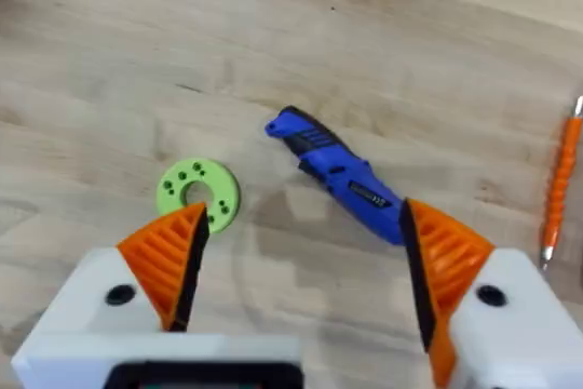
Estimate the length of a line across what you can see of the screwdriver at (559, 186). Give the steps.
Real size ≈ 20.7 cm
Edge pixels: (542, 268), (579, 98)
Apparent size = √((579 - 542)² + (268 - 98)²) = 174 px
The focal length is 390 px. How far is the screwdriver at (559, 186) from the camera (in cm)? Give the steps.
Depth = focal length · real size / apparent size = 390 · 20.7 / 174 = 46.4 cm
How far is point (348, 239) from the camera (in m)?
0.463
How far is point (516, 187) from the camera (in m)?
0.469
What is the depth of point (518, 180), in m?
0.469
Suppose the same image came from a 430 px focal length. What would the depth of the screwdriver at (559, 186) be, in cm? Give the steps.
Depth = focal length · real size / apparent size = 430 · 20.7 / 174 = 51.2 cm
